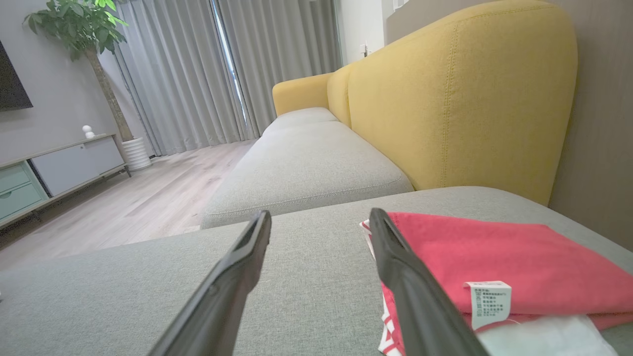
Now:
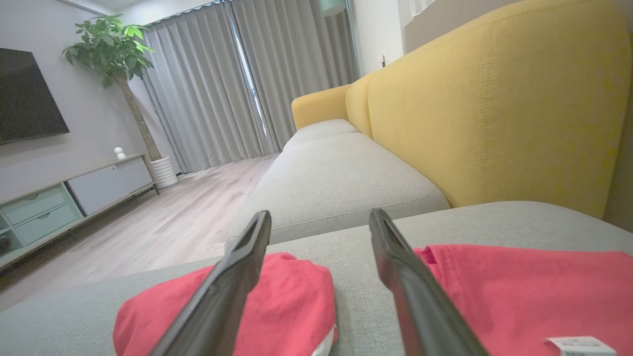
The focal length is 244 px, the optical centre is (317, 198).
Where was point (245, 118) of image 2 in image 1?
[224, 102]
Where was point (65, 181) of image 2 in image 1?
[28, 159]
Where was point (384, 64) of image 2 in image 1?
[365, 54]
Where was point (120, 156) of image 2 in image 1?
[89, 135]
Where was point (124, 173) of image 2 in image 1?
[93, 153]
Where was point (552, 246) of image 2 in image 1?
[490, 221]
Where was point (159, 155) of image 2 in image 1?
[131, 136]
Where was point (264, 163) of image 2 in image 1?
[243, 149]
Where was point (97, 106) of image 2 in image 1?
[64, 80]
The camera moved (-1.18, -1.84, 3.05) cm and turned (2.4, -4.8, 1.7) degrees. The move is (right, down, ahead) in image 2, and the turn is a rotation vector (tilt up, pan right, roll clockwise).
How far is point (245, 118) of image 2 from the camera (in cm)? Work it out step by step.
Same point in image 1: (224, 102)
Lens distortion: small
Corrected for the turn = (224, 102) rotated by (-2.4, 4.8, -1.7) degrees = (245, 118)
Parallax in x = 245 - 245 = 0 px, too small to triangulate
Depth: about 348.5 cm
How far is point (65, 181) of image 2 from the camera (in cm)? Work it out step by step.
Same point in image 1: (28, 159)
Lens distortion: too large to triangulate
Depth: about 180.3 cm
